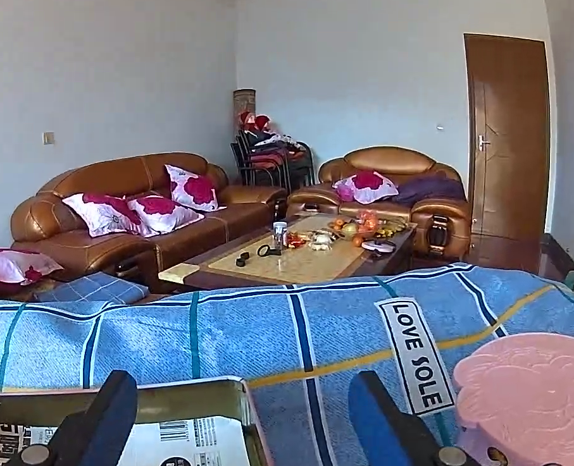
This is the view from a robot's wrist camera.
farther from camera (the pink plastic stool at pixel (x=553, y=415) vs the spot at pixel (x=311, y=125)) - The spot at pixel (x=311, y=125).
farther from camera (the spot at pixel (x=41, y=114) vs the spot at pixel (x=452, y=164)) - The spot at pixel (x=452, y=164).
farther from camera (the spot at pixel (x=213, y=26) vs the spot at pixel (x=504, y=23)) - The spot at pixel (x=213, y=26).
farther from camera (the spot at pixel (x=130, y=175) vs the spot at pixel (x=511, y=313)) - The spot at pixel (x=130, y=175).
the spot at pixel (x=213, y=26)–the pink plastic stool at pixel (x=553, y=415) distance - 4.6 m.
